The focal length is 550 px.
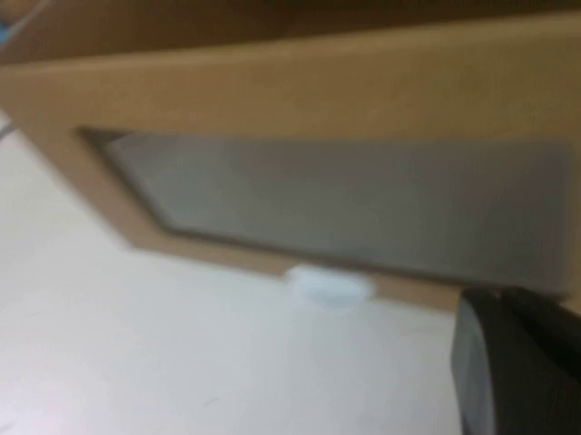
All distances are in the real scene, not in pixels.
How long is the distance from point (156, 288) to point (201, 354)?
0.102m

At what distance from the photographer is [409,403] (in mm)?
361

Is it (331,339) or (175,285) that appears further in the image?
(175,285)

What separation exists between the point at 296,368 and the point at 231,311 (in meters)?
0.088

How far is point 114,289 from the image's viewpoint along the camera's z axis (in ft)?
1.800

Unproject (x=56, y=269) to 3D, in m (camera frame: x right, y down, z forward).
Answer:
(-0.249, 0.051, 0.608)

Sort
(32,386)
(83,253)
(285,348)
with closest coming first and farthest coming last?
(285,348) < (32,386) < (83,253)

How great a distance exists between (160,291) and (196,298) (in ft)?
0.149

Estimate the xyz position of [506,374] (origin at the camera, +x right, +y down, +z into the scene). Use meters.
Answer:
(0.033, 0.023, 0.082)

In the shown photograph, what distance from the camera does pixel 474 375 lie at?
0.342 ft

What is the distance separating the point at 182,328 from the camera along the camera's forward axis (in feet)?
1.577

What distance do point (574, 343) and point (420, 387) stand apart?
0.291 m

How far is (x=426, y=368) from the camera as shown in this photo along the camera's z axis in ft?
1.221

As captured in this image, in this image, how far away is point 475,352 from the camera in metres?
0.103

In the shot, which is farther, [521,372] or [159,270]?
[159,270]

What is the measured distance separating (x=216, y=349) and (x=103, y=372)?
10.9 centimetres

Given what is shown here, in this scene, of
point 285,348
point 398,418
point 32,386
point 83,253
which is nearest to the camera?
point 398,418

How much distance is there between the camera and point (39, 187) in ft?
2.447

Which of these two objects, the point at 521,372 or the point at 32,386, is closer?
the point at 521,372

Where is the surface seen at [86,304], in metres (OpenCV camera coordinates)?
(-0.196, 0.081, 0.549)

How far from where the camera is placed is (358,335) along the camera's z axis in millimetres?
409

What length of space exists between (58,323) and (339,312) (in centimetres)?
29.3

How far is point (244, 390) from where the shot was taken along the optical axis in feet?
1.363
